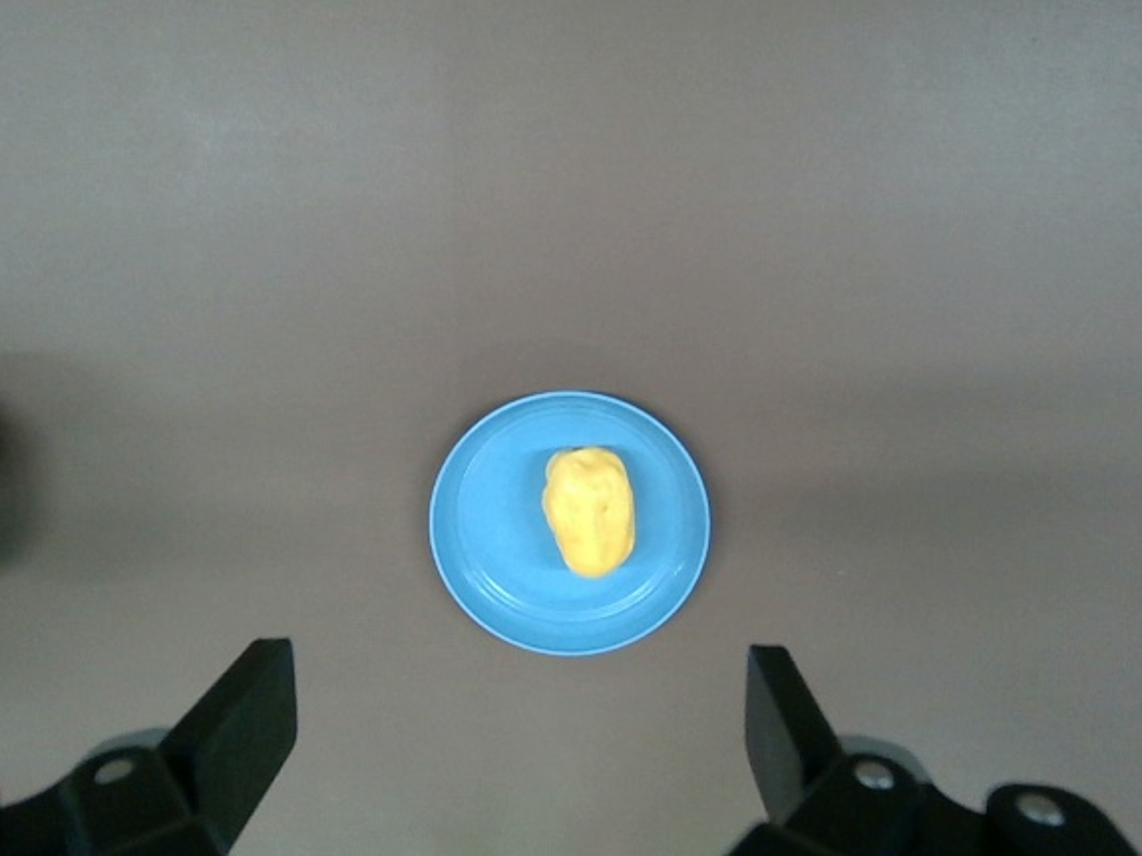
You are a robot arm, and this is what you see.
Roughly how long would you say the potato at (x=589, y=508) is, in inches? 3.5 inches
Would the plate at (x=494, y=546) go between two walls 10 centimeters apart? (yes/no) No
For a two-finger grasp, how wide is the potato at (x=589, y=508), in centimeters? 5.8 centimeters
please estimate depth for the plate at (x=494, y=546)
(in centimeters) 56.3 centimeters
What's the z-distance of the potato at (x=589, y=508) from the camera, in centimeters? 50.4 centimeters
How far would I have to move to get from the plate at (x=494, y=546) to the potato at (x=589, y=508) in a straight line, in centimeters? 9.8 centimeters
